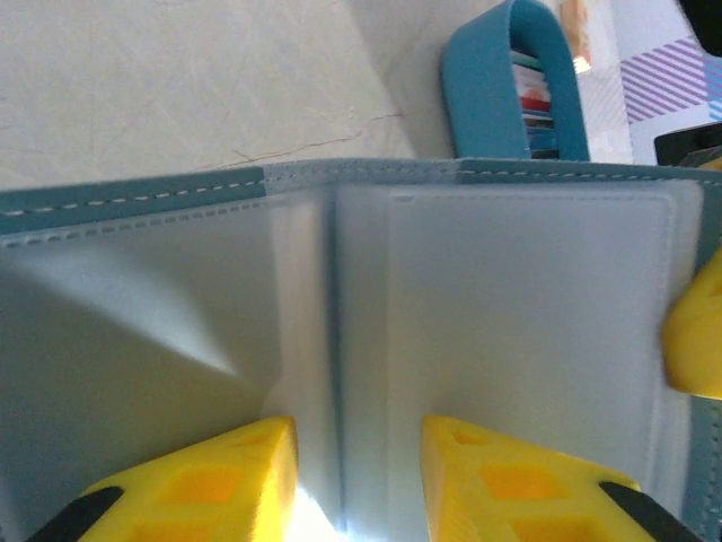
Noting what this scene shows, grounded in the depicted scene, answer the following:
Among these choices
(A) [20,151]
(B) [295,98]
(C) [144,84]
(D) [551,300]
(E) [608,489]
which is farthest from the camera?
(B) [295,98]

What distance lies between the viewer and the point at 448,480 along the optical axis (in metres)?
0.068

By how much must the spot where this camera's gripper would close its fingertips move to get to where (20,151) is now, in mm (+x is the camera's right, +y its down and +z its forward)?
(-84, -65, 16)

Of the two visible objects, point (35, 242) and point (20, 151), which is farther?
point (20, 151)

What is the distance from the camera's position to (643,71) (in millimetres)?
600

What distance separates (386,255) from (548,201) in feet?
0.099

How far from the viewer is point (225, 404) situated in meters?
0.080

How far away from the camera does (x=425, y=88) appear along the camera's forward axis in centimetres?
23.9

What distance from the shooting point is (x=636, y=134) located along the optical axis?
2.020ft

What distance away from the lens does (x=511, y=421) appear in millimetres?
88

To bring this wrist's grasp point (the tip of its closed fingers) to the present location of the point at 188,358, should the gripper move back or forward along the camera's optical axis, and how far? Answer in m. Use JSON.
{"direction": "back", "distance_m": 0.018}

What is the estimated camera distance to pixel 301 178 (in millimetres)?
84

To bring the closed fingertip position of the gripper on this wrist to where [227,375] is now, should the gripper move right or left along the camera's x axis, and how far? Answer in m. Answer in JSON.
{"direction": "left", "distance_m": 0.024}

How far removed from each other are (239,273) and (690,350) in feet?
0.275

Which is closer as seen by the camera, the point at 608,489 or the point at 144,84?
the point at 608,489

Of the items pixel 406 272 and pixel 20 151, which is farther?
pixel 20 151

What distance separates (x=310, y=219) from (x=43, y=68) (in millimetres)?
89

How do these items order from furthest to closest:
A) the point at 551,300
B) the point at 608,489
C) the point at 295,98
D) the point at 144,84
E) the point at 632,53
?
the point at 632,53 > the point at 295,98 > the point at 144,84 > the point at 551,300 > the point at 608,489

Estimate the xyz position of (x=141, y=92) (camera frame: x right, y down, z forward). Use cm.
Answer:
(-6.4, -5.4, 13.1)

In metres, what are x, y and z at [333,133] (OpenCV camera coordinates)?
(-0.009, -0.058, 0.186)

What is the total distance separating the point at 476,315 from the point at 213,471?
53mm

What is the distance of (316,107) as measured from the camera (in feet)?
0.595

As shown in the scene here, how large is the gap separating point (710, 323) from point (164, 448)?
3.85 inches

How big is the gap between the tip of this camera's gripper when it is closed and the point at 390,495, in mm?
14

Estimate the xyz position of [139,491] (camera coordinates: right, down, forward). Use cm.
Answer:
(-3.1, 3.1, 6.2)

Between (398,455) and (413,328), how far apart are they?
2.8 cm

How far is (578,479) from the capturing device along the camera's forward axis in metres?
0.064
